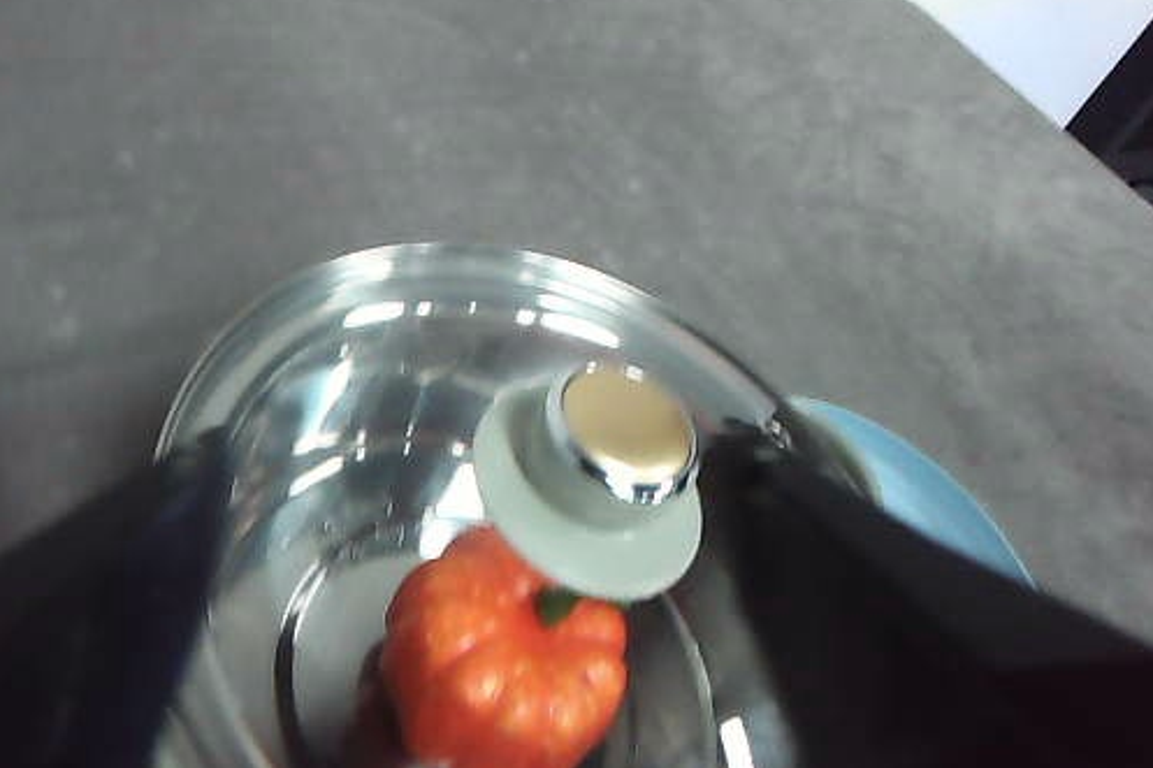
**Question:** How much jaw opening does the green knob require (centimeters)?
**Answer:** ~5.7cm.

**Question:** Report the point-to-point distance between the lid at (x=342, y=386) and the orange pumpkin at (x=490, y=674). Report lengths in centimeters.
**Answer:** ~11.1cm.

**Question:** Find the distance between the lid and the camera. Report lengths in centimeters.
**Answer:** ~37.3cm.

